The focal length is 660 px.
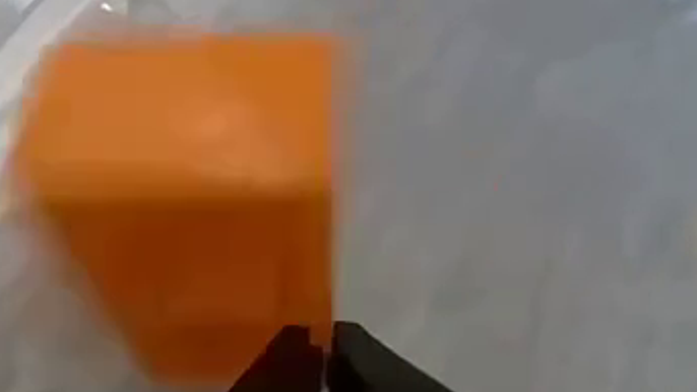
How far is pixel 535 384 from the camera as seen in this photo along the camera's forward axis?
0.568ft

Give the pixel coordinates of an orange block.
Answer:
(183, 189)

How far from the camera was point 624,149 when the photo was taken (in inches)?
8.55

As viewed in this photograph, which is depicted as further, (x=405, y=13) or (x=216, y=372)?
(x=405, y=13)

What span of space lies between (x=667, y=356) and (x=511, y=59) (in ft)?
0.32

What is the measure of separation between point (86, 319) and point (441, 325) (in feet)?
0.28

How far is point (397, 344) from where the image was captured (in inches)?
5.94

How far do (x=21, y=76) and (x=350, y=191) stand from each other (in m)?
0.07

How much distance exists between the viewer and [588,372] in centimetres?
18.6

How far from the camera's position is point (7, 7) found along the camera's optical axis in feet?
0.38

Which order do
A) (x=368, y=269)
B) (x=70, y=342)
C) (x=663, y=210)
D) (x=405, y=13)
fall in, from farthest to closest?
(x=663, y=210) → (x=405, y=13) → (x=368, y=269) → (x=70, y=342)

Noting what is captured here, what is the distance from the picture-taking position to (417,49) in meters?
0.17

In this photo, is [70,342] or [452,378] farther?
[452,378]

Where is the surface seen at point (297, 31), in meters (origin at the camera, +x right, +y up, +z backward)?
(-0.012, 0.038, -0.154)

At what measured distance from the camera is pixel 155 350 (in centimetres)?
11.2

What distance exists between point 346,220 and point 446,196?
32mm

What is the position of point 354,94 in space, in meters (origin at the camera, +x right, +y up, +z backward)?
(0.001, 0.024, -0.160)

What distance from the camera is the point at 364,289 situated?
0.15 metres
